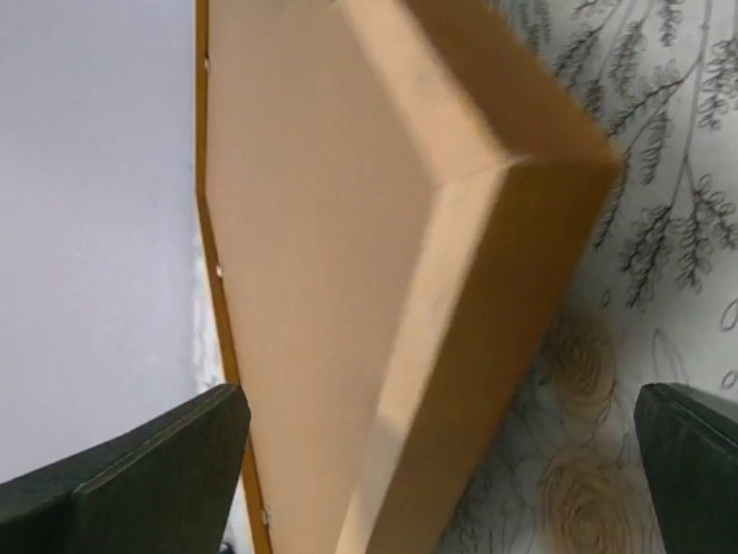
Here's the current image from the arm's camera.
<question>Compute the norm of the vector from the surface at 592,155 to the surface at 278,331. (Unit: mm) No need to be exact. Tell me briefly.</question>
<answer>It's about 268 millimetres.</answer>
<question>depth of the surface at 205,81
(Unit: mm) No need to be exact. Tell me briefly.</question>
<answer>Around 531 millimetres.</answer>
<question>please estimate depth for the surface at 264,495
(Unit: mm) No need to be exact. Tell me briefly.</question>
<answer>Roughly 393 millimetres from the viewpoint.</answer>
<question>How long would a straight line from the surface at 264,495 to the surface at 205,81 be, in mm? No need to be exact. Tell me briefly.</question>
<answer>It comes to 312 millimetres.</answer>
